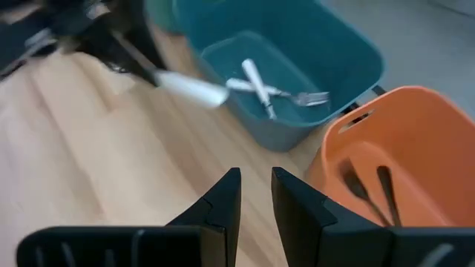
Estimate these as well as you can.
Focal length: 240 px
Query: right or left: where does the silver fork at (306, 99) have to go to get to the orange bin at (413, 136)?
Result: right
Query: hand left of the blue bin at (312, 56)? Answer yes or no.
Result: yes
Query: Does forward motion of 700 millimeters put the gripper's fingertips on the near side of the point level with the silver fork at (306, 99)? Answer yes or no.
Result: no
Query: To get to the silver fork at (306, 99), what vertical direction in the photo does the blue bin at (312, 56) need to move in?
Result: down
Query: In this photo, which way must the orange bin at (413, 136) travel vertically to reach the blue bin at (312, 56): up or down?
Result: up
